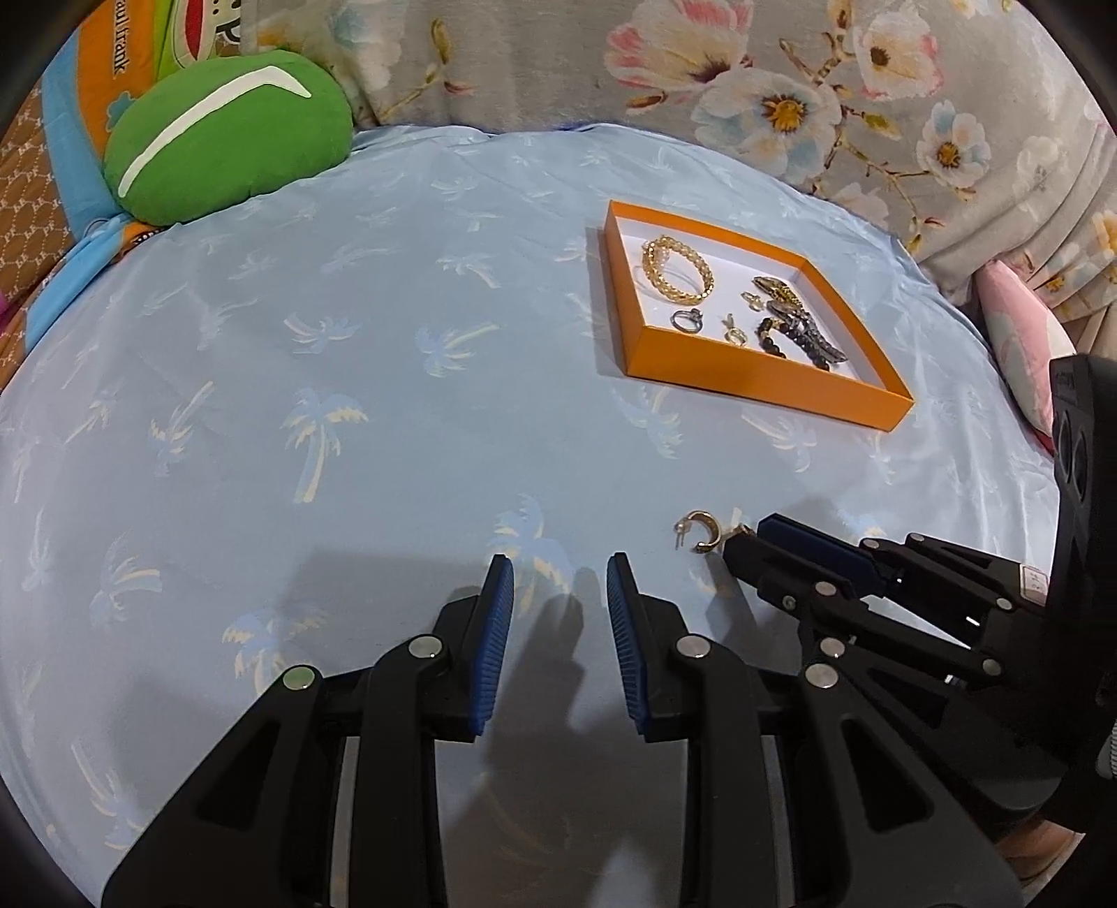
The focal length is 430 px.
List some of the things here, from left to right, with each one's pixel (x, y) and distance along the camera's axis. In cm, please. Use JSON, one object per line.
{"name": "gold bracelet", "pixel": [655, 252], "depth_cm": 29.8}
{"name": "silver ring", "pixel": [694, 316], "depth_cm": 26.4}
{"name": "orange box", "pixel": [868, 390], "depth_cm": 21.2}

